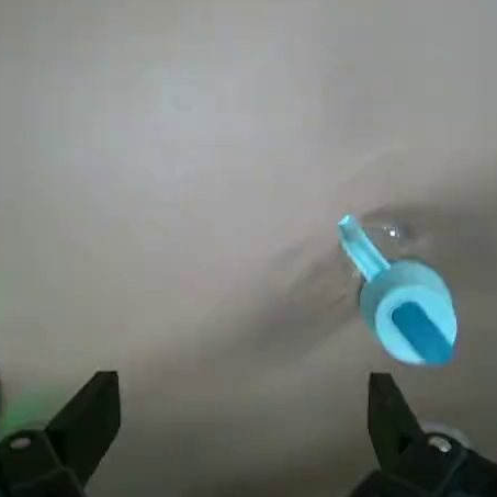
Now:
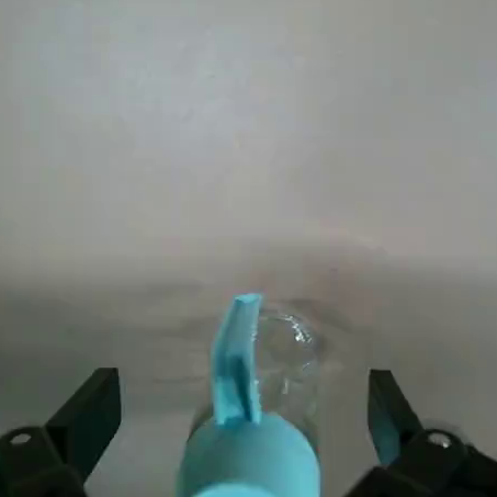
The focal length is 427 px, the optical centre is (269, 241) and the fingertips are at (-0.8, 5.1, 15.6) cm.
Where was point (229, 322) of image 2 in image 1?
[344, 235]
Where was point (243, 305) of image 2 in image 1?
[344, 226]
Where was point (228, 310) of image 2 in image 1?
[339, 231]
